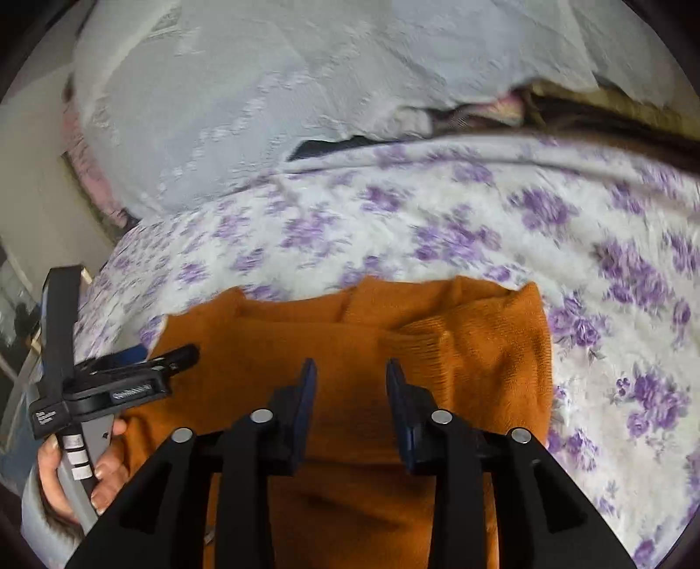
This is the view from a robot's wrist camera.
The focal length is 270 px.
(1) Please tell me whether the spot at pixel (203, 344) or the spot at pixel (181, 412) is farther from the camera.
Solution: The spot at pixel (203, 344)
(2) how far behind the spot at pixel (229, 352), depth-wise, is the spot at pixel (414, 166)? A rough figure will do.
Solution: ~8 cm
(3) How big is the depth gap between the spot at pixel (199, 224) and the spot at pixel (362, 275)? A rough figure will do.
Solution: ~21 cm
